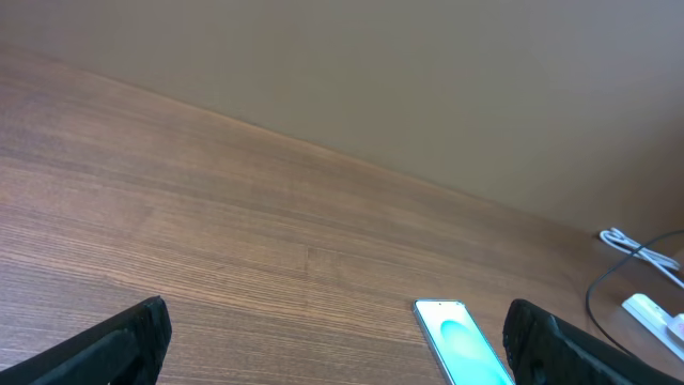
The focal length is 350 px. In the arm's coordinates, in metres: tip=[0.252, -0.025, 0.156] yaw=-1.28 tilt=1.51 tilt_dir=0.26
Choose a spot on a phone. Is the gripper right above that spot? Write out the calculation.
Phone: at (468, 362)
Going straight down, the gripper lands: below the image
Offset right in the image ≈ 0.195 m
Offset up in the image ≈ 0.136 m
Image right, in the arm's axes = (cos(yaw), sin(yaw)) = (cos(-1.28), sin(-1.28)) = (0.287, -0.958)
Image up, in the arm's axes = (-sin(yaw), cos(yaw)) = (0.958, 0.287)
Move = offset right × image right + offset up × image up = 0.195 × (0.287, -0.958) + 0.136 × (0.958, 0.287) = (0.186, -0.148) m
Goal = tip + move = (0.252, -0.025) + (0.186, -0.148) = (0.438, -0.173) m
Length of the move = √(0.186² + (-0.148)²) = 0.238 m
Lined up (within 0.02 m)? 0.238 ≥ 0.02, so no
